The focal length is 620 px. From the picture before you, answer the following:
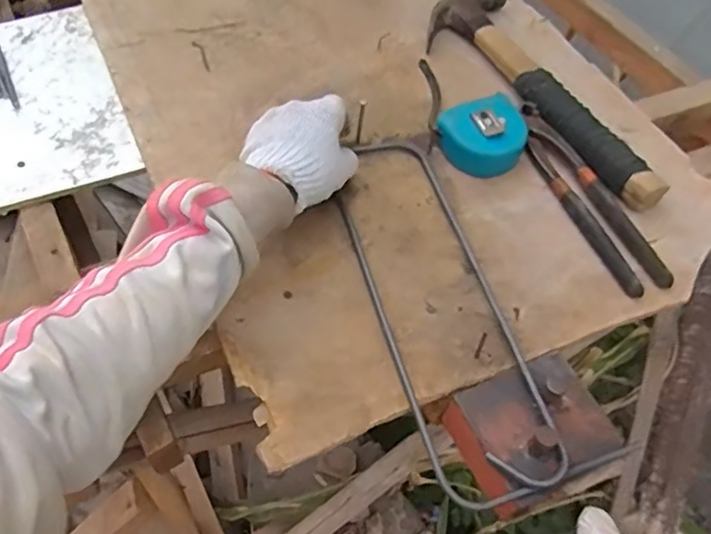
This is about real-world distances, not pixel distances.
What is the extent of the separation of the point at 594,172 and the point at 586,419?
248 millimetres

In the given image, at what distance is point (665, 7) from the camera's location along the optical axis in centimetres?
124.7

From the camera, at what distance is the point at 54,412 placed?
13.50 inches

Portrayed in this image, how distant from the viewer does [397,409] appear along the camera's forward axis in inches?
18.77

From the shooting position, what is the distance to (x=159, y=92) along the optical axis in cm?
64.7

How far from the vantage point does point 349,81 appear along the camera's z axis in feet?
2.206

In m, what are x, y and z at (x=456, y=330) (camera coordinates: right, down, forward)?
(0.082, 0.053, 0.522)

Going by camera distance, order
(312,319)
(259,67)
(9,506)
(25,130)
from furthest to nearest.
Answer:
(259,67)
(25,130)
(312,319)
(9,506)

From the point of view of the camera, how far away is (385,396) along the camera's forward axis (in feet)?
1.584

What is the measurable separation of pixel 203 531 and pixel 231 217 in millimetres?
980

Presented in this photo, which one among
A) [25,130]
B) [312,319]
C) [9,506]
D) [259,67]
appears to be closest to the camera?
[9,506]

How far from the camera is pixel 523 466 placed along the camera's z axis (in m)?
0.466

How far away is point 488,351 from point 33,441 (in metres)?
0.340

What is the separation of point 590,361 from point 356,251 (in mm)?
684

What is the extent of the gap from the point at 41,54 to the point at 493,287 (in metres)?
0.557

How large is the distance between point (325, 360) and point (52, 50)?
49.4 centimetres

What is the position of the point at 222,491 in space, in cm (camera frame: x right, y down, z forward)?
(-28.7, 47.9, 131.1)

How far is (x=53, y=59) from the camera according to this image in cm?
67.3

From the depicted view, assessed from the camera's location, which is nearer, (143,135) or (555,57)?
(143,135)

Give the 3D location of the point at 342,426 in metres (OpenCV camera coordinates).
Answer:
(-0.011, 0.119, 0.465)

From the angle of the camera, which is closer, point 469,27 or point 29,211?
point 29,211

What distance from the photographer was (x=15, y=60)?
0.668m

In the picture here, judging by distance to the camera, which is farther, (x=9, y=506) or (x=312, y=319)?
(x=312, y=319)
